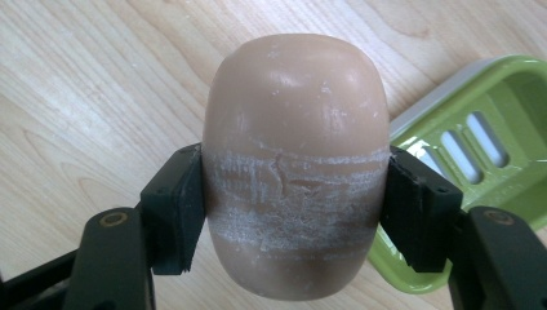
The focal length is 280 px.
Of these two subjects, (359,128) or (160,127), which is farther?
(160,127)

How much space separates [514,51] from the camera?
0.523 feet

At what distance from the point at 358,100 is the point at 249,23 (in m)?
0.114

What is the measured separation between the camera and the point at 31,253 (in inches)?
8.42

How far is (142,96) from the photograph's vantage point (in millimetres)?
176

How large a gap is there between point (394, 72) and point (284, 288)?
13.9 centimetres

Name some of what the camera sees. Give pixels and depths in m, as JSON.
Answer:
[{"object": "tan oval soap", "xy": [296, 160], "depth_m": 0.074}, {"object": "green soap dish", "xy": [476, 141], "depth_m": 0.168}]

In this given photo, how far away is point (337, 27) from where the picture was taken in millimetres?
161

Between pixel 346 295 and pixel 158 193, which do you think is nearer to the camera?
pixel 158 193

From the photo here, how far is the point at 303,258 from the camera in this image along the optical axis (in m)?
0.084

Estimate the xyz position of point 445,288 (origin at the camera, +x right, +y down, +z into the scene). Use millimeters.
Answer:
(128, 98, 205)

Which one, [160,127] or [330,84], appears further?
[160,127]

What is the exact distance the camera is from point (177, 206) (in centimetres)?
6.8

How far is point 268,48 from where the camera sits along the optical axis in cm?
7.3

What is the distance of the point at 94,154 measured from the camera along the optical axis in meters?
0.188

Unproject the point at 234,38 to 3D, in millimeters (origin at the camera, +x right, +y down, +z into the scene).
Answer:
(-22, -69, 164)

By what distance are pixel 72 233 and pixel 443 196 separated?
0.790 ft

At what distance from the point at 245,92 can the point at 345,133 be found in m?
0.028
